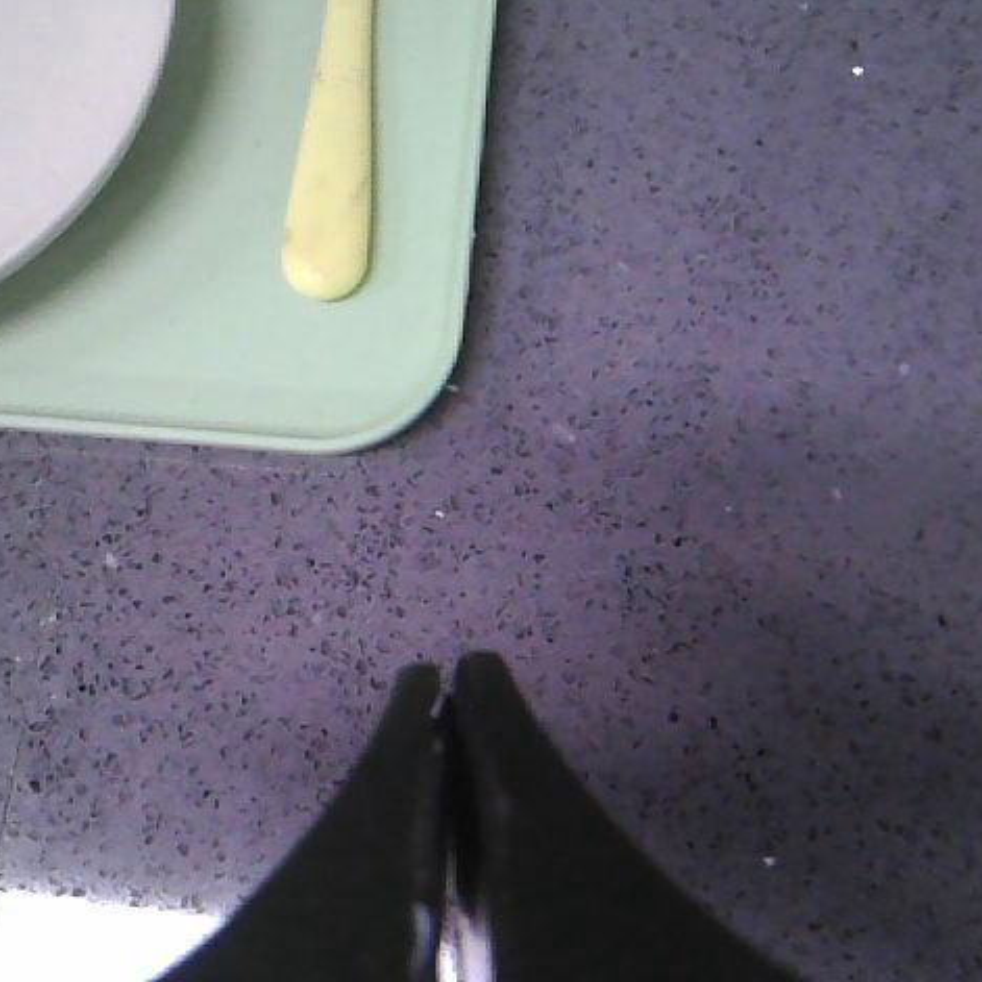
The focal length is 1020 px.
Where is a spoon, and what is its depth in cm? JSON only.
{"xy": [330, 211], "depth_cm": 27.2}
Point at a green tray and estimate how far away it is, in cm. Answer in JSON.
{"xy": [157, 326], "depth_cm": 27.1}
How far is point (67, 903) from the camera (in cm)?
23.6
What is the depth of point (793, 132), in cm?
28.0
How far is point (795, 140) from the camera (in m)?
0.280
